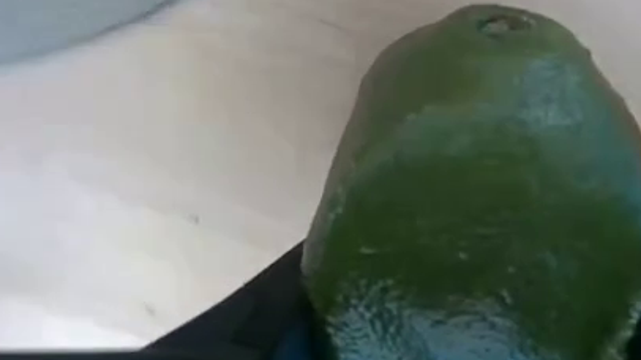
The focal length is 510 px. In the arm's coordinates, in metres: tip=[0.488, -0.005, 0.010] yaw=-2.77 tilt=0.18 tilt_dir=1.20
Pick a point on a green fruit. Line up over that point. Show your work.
Green fruit: at (488, 228)
Where the gripper would land: (444, 243)
Error right in the picture ~ 0.006 m
Error up in the picture ~ 0.030 m
Picture right, in the arm's axes = (cos(yaw), sin(yaw)) = (cos(-2.77), sin(-2.77)) = (-0.932, -0.363)
Picture up, in the arm's axes = (-sin(yaw), cos(yaw)) = (0.363, -0.932)
Move = error right * picture right + error up * picture up = 0.006 * (-0.932, -0.363) + 0.030 * (0.363, -0.932) = (0.005, -0.030) m
New position = tip + move = (0.488, -0.005) + (0.005, -0.030) = (0.493, -0.035) m
Distance to move = sqrt(0.005**2 + (-0.030)**2) = 0.030 m
Lined up before the move (within 0.02 m)? 0.030 >= 0.02, so no
